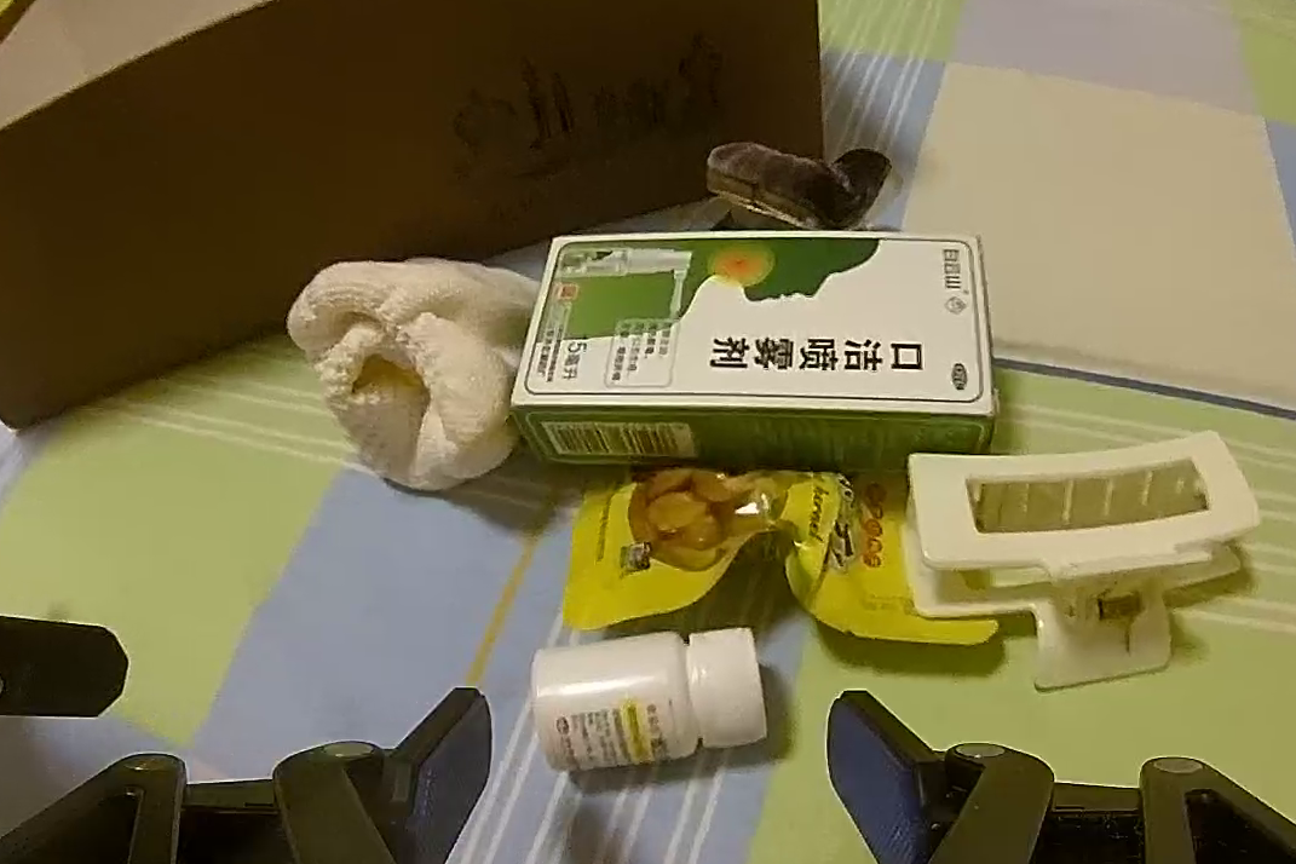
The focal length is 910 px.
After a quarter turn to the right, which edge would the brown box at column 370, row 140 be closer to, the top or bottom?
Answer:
top
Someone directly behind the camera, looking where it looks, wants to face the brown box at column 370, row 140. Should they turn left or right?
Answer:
left
